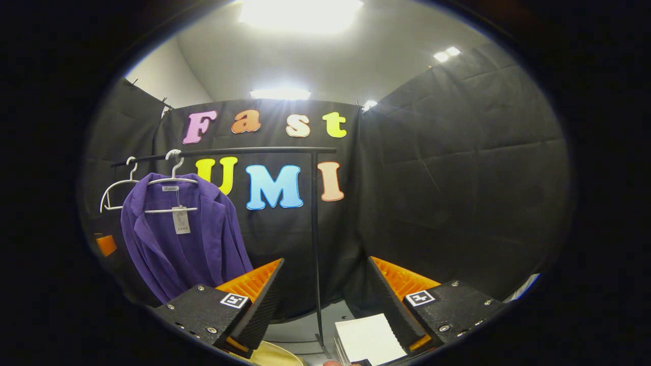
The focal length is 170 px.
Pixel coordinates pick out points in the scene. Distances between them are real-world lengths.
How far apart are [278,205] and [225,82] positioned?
2952 millimetres

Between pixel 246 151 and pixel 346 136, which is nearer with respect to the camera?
pixel 246 151

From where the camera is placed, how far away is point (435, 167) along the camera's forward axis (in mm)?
625

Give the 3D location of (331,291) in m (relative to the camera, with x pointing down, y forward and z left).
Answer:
(1.056, 1.175, -0.054)

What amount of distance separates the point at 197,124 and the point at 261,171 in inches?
31.71

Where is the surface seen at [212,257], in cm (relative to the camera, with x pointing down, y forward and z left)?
(24.9, 37.0, 35.0)

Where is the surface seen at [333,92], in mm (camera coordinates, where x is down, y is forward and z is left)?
(-2155, 2766, -174)

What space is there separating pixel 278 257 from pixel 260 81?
3.147m

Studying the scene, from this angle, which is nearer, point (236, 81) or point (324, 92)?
point (236, 81)

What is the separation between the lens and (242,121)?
109.0 centimetres

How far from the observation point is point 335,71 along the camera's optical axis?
2.080 meters

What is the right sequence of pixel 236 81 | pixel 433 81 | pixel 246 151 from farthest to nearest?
pixel 236 81 > pixel 433 81 > pixel 246 151

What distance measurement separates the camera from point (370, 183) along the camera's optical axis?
46.19 inches

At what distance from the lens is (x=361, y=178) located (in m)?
1.228

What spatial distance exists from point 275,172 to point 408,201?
0.865 m

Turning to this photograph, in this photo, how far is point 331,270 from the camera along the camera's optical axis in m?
1.161

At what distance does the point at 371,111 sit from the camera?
1198mm

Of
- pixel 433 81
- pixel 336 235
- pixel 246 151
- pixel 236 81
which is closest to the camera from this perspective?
pixel 246 151

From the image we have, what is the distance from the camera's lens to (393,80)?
217.0 centimetres

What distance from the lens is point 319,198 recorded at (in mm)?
1149

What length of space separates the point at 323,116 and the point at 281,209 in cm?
92.6

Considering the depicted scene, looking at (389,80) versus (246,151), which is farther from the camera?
(389,80)

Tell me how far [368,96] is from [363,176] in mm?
2727
